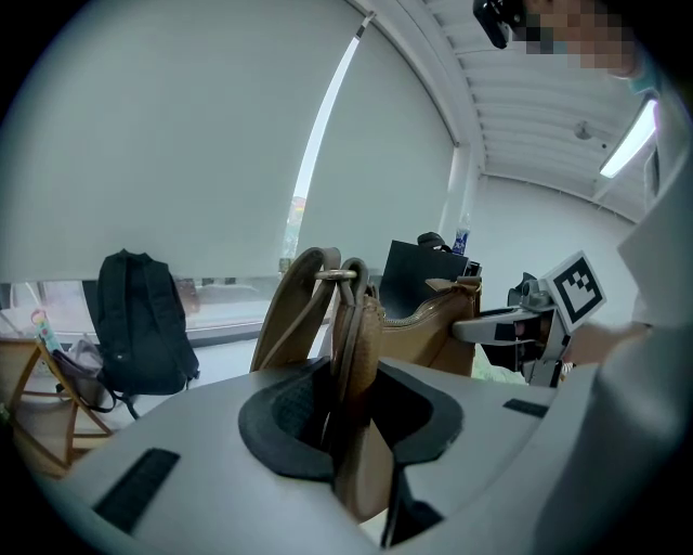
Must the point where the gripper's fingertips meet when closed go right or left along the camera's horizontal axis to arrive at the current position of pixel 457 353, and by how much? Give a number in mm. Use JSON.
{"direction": "right", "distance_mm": 128}

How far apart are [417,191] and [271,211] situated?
1.23 metres

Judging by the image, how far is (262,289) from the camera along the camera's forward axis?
3.721 feet

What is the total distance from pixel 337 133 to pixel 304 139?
0.17 metres

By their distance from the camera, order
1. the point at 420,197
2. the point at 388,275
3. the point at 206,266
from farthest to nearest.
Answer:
the point at 420,197 > the point at 388,275 > the point at 206,266

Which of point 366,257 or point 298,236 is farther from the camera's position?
point 366,257

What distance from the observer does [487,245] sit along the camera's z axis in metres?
2.36

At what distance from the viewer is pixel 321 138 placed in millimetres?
604

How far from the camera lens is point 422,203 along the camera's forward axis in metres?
1.41

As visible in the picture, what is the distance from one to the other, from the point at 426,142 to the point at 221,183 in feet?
5.32

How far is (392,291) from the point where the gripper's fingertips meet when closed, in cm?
70.5

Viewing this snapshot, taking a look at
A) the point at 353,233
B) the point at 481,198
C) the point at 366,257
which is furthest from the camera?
the point at 481,198

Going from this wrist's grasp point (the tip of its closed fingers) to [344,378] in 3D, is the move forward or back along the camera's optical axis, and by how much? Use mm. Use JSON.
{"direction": "back", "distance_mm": 23}

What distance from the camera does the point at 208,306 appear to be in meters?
0.80

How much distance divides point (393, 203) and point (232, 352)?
52.32 inches

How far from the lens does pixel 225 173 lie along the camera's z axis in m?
0.44

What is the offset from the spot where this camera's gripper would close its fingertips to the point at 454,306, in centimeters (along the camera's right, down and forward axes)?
(11.9, -1.7, 6.3)

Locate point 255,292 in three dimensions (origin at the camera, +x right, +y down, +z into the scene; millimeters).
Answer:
(-680, 120, 1095)

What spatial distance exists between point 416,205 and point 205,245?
4.937 ft

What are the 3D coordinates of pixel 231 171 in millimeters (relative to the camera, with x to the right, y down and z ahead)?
(-418, -372, 451)

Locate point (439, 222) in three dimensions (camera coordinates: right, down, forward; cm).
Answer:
(115.5, -67.3, 186.2)

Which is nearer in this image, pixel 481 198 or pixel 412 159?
pixel 412 159

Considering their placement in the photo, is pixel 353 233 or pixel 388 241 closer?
pixel 353 233

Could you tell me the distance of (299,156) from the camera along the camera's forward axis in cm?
59.5

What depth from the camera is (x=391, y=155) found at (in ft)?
3.03

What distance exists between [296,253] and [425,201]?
1.36 meters

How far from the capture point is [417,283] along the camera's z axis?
0.70 metres
